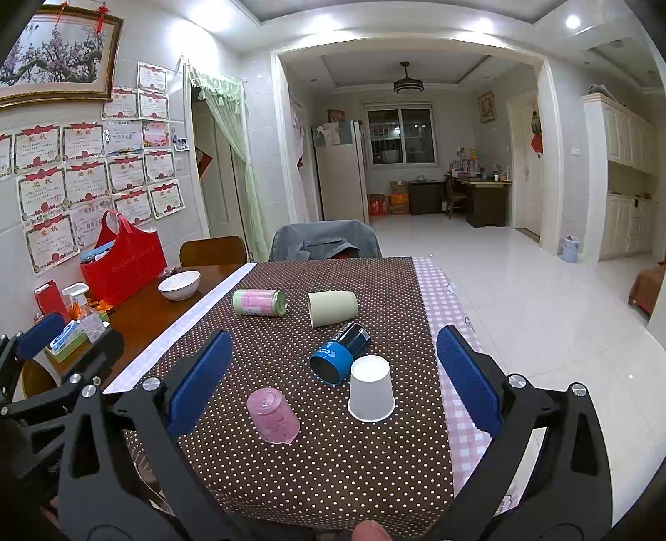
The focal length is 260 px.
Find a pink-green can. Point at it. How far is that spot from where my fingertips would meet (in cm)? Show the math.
Where the fingertips would meet: at (336, 328), depth ≈ 12.9 cm
Pink-green can: at (259, 303), depth ≈ 60.6 cm
Ahead = object depth − fingertip depth = 60.6 − 12.9 = 47.7 cm
Right of the fingertips ≈ -18.4 cm
Down from the fingertips ≈ 7.6 cm
Distance = √(ahead² + right² + down²) = √(47.7² + (-18.4)² + 7.6²) = 51.7 cm
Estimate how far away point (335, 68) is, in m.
3.133
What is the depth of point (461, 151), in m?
4.405
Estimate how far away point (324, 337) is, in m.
0.534
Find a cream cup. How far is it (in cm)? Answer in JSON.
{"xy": [332, 308], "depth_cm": 54.8}
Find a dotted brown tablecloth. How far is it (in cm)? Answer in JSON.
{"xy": [333, 466], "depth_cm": 25.2}
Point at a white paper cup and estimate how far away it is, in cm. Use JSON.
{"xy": [371, 393], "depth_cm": 30.8}
